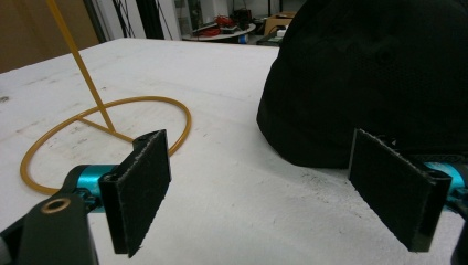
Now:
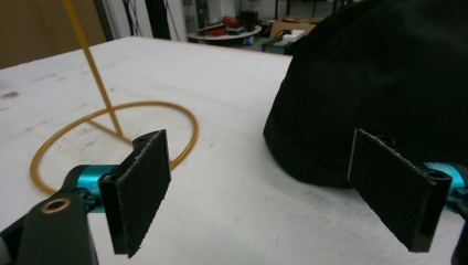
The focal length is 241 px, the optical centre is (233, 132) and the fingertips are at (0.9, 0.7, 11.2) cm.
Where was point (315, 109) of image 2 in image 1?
[306, 86]
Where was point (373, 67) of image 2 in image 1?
[364, 36]
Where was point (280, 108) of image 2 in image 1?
[271, 90]
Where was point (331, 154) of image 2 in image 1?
[326, 131]
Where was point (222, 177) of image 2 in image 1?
[216, 164]
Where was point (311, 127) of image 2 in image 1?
[304, 105]
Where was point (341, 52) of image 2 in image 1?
[330, 24]
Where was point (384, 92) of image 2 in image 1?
[376, 59]
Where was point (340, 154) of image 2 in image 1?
[335, 130]
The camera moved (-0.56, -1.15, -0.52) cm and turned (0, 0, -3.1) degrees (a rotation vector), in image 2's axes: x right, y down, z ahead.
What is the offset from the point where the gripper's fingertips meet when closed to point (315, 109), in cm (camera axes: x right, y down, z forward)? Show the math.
Same point in image 1: (306, 86)
Lens distortion: small
With the camera's turn undone = (306, 86) rotated by (0, 0, 3.1) degrees = (308, 90)
Shift in y = 90 - 109 = -19 px
Pixels from centre = 90 - 132 = -42 px
Depth = (focal length * move down - pixels from centre * move ahead) / shift = (241 * (-1.15) - (-42) * (-0.52)) / (-19) = (-277.15 - 21.84) / (-19) = -298.99 / (-19) = 15.7 cm
Right of the camera = (x - centre x) * depth / focal length = (315 - 233) * 15.7 / 241 = 5.3 cm
Down from the camera = (y - centre y) * depth / focal length = (109 - 132) * 15.7 / 241 = -1.5 cm
Offset = (right, down, depth) - fingertips = (5.3, -1.5, 15.7) - (0.9, 0.7, 11.2) = (4.4, -2.2, 4.5) cm
Would the fingertips close on that exact spot? no
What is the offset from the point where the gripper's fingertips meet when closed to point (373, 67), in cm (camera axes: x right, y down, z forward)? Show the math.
Same point in image 1: (364, 36)
Lens distortion: small
With the camera's turn undone = (364, 36) rotated by (0, 0, 3.1) degrees = (369, 43)
Shift in y = 43 - 67 = -24 px
Pixels from centre = 43 - 132 = -89 px
Depth = (focal length * move down - pixels from centre * move ahead) / shift = (241 * (-1.15) - (-89) * (-0.52)) / (-24) = (-277.15 - 46.28) / (-24) = -323.43 / (-24) = 13.5 cm
Right of the camera = (x - centre x) * depth / focal length = (373 - 233) * 13.5 / 241 = 7.8 cm
Down from the camera = (y - centre y) * depth / focal length = (67 - 132) * 13.5 / 241 = -3.6 cm
Offset = (right, down, depth) - fingertips = (7.8, -3.6, 13.5) - (0.9, 0.7, 11.2) = (6.9, -4.3, 2.3) cm
Would the fingertips close on that exact spot? no
